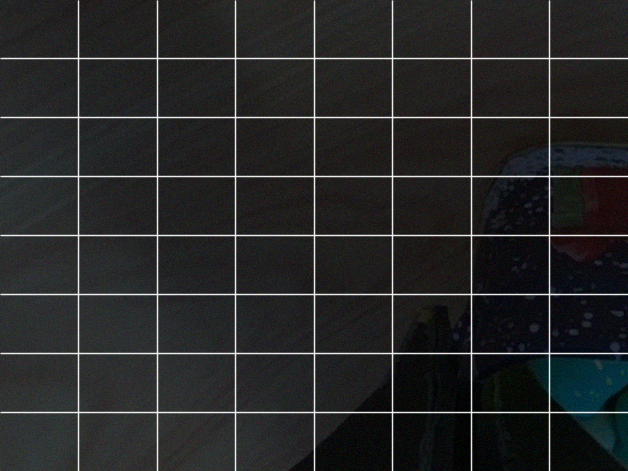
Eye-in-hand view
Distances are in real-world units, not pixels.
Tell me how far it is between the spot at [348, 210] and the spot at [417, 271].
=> 1.8 centimeters
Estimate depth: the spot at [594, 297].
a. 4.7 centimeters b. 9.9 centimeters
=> b
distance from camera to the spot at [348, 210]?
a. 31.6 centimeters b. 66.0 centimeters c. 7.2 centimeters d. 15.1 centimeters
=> d
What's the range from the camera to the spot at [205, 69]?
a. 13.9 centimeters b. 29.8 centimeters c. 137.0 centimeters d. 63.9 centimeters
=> a
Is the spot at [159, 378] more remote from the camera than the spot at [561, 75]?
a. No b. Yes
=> b
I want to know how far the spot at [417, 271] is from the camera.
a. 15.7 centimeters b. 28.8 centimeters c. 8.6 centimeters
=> a
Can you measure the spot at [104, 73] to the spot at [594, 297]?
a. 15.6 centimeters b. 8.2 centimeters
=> b
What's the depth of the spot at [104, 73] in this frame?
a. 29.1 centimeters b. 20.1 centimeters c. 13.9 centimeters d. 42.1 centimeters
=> c
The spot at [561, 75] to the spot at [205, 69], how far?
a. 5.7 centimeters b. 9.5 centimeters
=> a
